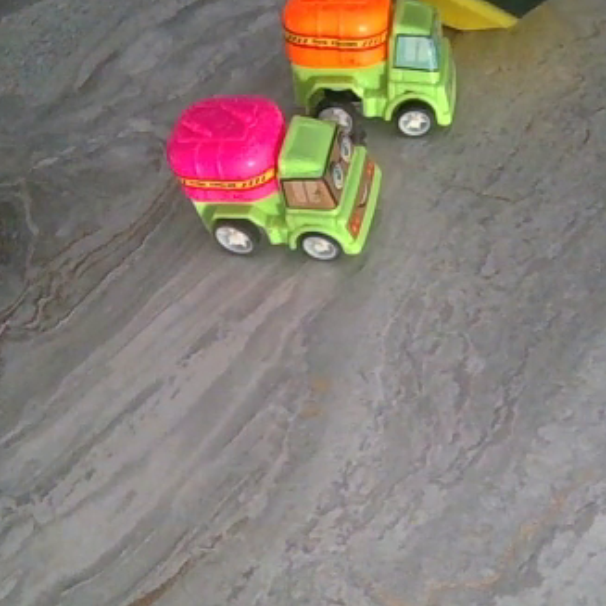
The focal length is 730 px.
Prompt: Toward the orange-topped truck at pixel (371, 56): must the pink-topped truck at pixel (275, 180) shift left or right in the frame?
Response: right

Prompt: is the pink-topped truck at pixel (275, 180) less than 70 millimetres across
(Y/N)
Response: Y

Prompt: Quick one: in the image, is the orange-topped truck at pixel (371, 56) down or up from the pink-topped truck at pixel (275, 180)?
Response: up

